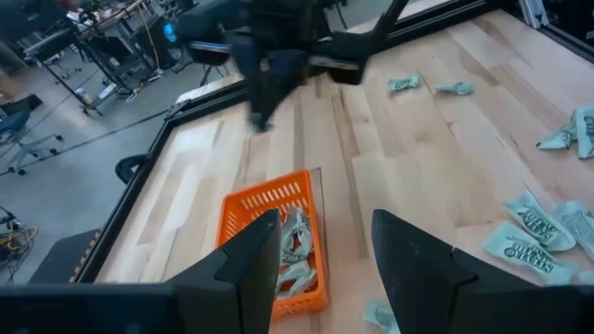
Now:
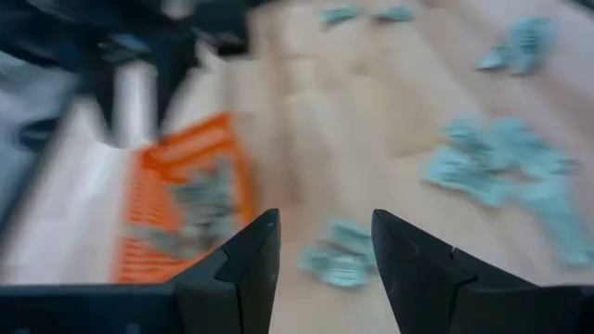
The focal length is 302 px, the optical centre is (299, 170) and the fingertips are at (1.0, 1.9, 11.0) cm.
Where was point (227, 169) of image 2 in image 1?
[301, 218]
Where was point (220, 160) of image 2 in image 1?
[295, 211]
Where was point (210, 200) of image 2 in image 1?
[284, 246]
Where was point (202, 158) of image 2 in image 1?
[279, 207]
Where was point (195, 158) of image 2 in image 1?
[272, 206]
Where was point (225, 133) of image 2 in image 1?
[301, 188]
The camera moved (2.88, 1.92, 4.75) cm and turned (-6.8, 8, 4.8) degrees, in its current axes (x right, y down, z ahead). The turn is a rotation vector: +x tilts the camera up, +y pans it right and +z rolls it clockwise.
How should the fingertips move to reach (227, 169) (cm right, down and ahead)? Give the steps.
In image 1: (301, 218)
Lens distortion: small
Corrected for the turn = (301, 218) rotated by (6.8, -8, -4.8) degrees = (261, 183)
Shift in x = 261 - 227 = 34 px
Pixels from centre = 261 - 299 = -38 px
Depth = (focal length * move right - pixels from centre * move ahead) / shift = (302 * 2.88 - (-38) * 4.75) / 34 = (869.76 - (-180.5)) / 34 = 1050.26 / 34 = 30.9 cm
Right of the camera = (x - centre x) * depth / focal length = (227 - 299) * 30.9 / 302 = -7.4 cm
Down from the camera = (y - centre y) * depth / focal length = (169 - 170) * 30.9 / 302 = -0.1 cm
Offset = (right, down, depth) - fingertips = (-7.4, -0.1, 30.9) - (1.0, 1.9, 11.0) = (-8.4, -2.0, 19.9) cm
If I closed now, would that point be between the fingertips? no
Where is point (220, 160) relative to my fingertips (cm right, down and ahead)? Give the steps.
In image 1: (295, 211)
Lens distortion: small
Corrected for the turn = (295, 211) rotated by (6.8, -8, -4.8) degrees = (255, 177)
Shift in x = 255 - 220 = 35 px
Pixels from centre = 255 - 299 = -44 px
Depth = (focal length * move right - pixels from centre * move ahead) / shift = (302 * 2.88 - (-44) * 4.75) / 35 = (869.76 - (-209)) / 35 = 1078.76 / 35 = 30.8 cm
Right of the camera = (x - centre x) * depth / focal length = (220 - 299) * 30.8 / 302 = -8.1 cm
Down from the camera = (y - centre y) * depth / focal length = (160 - 170) * 30.8 / 302 = -1.0 cm
Offset = (right, down, depth) - fingertips = (-8.1, -1.0, 30.8) - (1.0, 1.9, 11.0) = (-9.1, -2.9, 19.8) cm
If I closed now, would that point be between the fingertips? no
